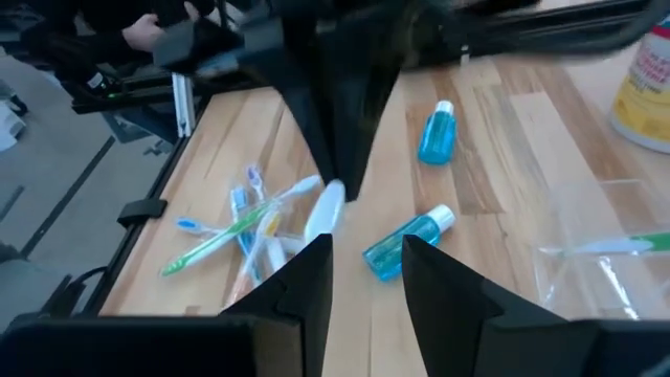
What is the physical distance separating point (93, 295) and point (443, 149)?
15.92 inches

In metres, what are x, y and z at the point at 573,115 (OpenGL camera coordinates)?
(0.276, 0.085, -0.389)

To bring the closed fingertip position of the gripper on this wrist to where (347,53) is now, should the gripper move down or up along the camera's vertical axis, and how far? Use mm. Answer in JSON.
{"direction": "up", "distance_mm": 74}

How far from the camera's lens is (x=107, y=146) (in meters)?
2.141

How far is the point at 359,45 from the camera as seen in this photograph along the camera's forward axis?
136 mm

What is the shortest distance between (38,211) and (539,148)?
7.724 feet

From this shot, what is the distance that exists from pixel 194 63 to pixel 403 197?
0.814ft

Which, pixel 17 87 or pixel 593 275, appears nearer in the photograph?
pixel 593 275

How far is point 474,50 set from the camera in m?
0.497

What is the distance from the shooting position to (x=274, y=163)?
439 millimetres

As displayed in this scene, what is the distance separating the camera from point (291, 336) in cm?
5.2

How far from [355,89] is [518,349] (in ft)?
0.391

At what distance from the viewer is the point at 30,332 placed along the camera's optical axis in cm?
3.6

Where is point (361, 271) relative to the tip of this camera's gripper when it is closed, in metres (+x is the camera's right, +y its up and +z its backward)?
(0.014, -0.057, -0.204)

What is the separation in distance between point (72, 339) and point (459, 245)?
0.312 metres

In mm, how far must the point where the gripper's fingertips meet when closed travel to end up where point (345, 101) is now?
70

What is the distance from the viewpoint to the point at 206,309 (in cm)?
32.0

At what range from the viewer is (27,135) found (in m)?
2.427

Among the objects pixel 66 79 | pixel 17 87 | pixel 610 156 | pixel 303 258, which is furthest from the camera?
pixel 17 87

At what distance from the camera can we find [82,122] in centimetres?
240.7

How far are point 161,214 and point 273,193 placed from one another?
0.143 metres

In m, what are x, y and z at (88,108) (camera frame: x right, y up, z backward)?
(-0.463, 0.152, -0.634)

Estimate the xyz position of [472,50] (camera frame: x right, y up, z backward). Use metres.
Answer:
(0.202, 0.203, -0.494)

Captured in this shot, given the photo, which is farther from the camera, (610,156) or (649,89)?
(610,156)

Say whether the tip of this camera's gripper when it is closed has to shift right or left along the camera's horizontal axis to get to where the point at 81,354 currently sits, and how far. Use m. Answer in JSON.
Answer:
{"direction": "left", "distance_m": 0.038}

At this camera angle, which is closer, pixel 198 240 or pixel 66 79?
pixel 198 240

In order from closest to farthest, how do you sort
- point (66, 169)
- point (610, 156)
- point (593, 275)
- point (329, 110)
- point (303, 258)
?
point (303, 258) → point (329, 110) → point (593, 275) → point (610, 156) → point (66, 169)
